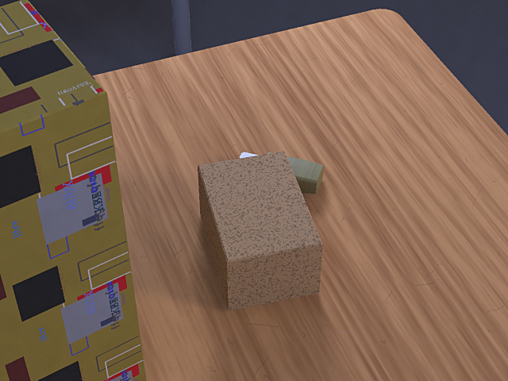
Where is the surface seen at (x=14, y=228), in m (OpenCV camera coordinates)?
(-0.088, 0.014, 0.354)

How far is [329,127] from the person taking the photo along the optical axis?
24.50 inches

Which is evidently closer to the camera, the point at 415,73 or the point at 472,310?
the point at 472,310

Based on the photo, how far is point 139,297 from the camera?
52.1cm

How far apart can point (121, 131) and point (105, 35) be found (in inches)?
48.39

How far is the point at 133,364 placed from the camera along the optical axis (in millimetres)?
450

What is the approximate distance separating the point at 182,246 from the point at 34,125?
0.23 meters

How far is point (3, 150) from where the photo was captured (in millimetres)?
329

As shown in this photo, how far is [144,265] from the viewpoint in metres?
0.54

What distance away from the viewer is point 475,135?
0.62m

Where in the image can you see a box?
(259, 230)

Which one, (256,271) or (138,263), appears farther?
(138,263)

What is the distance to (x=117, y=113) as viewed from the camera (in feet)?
2.07

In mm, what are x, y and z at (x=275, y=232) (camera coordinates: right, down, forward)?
(11, 22, 500)

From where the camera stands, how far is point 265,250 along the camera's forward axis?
49.1 cm

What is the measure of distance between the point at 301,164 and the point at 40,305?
9.13 inches

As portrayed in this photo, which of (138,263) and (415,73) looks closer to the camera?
(138,263)

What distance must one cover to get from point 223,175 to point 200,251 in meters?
0.05
